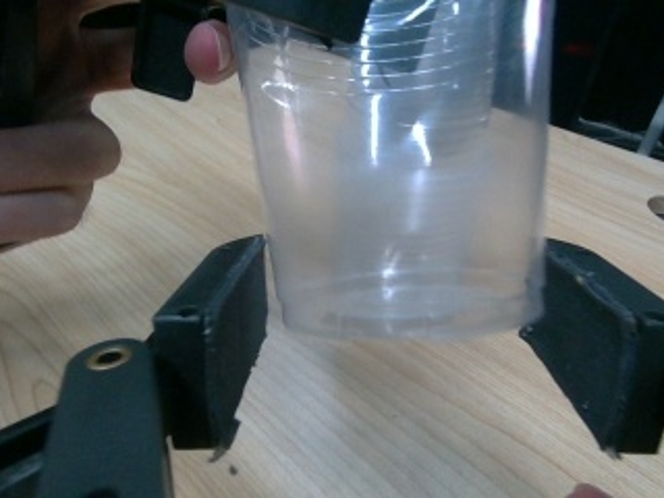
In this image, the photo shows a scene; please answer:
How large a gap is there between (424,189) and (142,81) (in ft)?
0.393

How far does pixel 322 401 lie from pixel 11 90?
158mm

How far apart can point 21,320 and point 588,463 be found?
0.898ft

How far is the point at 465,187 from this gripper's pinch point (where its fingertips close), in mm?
28

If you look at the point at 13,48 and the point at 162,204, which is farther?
the point at 162,204

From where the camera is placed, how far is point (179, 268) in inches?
10.62

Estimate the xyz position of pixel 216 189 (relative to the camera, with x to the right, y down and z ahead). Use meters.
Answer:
(-0.085, -0.044, 0.340)

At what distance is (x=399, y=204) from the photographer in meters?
0.102

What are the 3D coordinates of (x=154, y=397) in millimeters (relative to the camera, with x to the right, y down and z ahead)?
(-24, 20, 61)

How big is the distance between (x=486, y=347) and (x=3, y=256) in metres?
0.281

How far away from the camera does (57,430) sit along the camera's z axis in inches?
2.19

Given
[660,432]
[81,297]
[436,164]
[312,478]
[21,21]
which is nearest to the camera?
[660,432]

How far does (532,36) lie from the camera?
0.280 feet

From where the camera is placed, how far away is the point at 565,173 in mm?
376

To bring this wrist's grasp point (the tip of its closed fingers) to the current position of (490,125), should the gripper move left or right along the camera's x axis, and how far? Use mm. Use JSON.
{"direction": "right", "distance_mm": 22}

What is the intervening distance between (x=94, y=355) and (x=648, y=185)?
1.402 feet

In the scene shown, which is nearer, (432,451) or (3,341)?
(432,451)

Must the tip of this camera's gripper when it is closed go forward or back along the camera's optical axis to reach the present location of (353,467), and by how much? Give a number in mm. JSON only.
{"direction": "forward", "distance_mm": 67}

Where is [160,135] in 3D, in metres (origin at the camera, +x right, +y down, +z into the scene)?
(-0.152, -0.101, 0.408)

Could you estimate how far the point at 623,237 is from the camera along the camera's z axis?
0.305 meters

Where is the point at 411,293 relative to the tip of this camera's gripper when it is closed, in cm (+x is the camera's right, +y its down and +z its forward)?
(0.4, 0.4, -0.9)

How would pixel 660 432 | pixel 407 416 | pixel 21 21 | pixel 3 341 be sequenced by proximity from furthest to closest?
pixel 3 341 > pixel 407 416 > pixel 21 21 > pixel 660 432

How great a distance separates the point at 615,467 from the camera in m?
0.179

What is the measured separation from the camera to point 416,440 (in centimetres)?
18.7

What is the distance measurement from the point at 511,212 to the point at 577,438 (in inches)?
5.65

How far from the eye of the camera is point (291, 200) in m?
0.111
